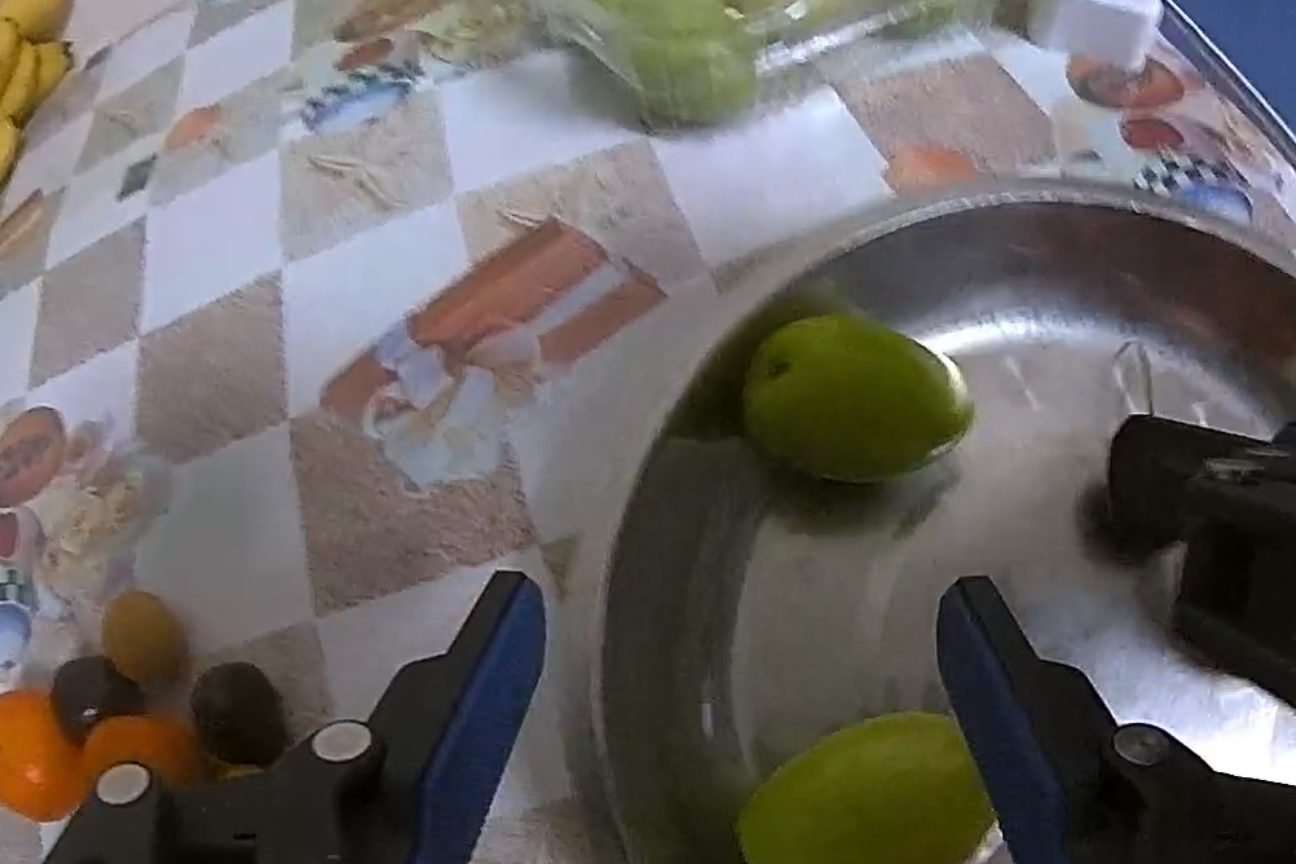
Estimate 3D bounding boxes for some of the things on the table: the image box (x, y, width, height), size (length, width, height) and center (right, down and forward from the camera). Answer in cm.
1. brown round fruit: [101, 589, 85, 99]; [2.5, 2.3, 1.9]; [-14.0, 6.1, 18.8] cm

